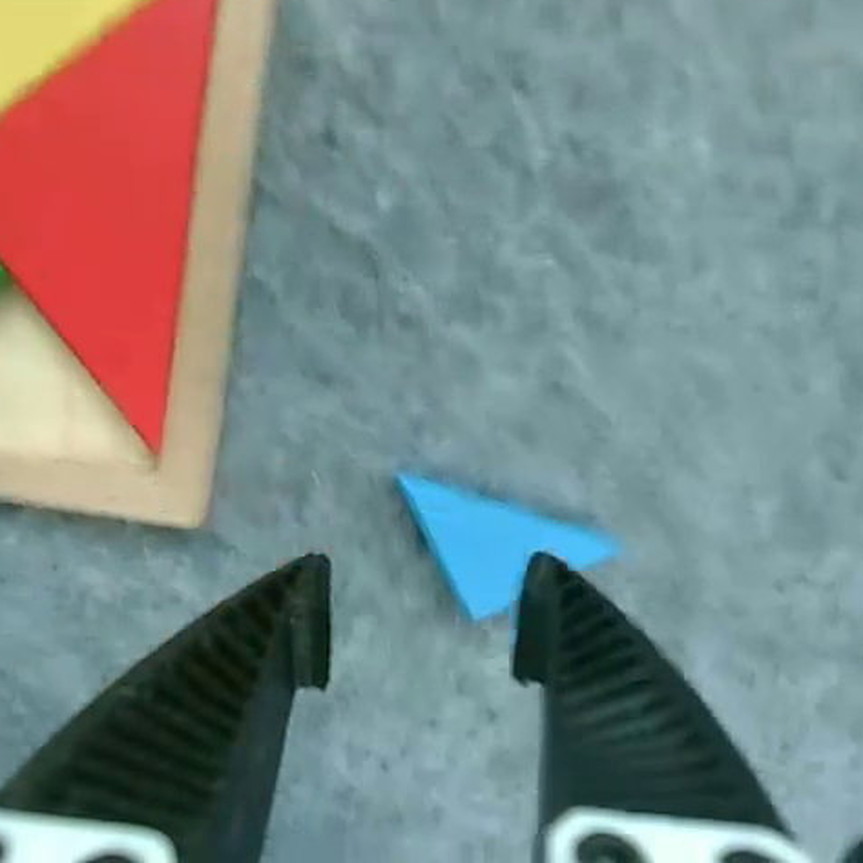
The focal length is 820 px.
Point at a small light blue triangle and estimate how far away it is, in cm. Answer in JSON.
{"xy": [482, 539], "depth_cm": 16.4}
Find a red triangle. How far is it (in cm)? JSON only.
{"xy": [73, 187], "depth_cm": 15.5}
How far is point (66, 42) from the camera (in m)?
0.152
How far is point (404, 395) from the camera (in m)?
0.166
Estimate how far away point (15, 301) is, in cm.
16.4
